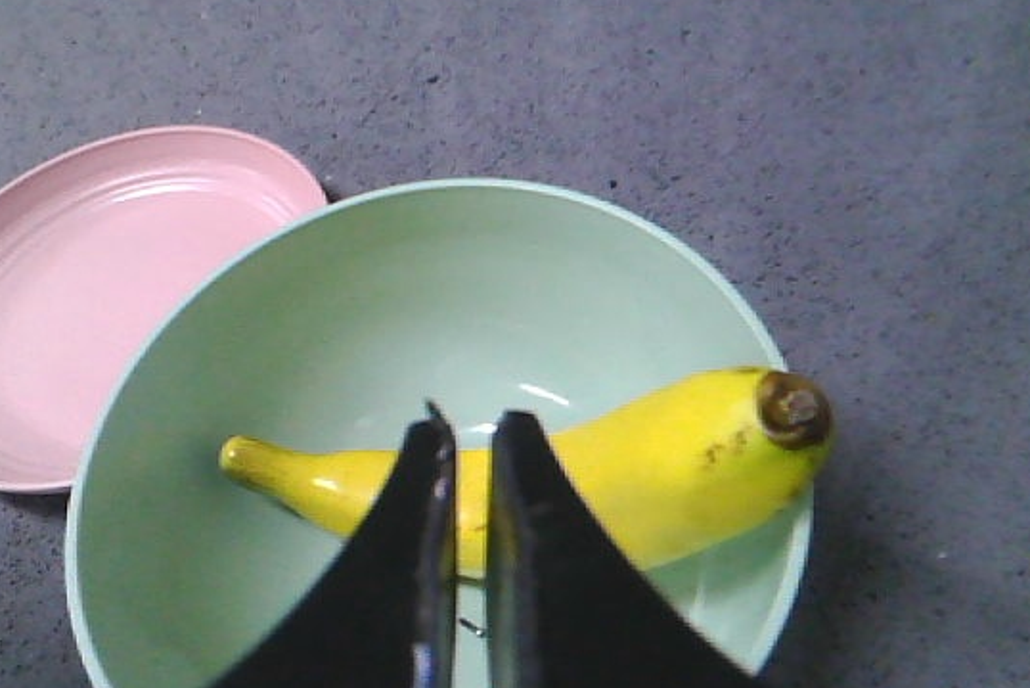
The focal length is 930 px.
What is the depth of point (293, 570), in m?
0.309
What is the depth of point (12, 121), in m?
0.551
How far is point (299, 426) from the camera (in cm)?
33.3
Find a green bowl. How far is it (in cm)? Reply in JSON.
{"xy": [217, 366], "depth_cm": 31.6}
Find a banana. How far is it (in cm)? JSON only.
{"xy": [600, 462], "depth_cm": 25.3}
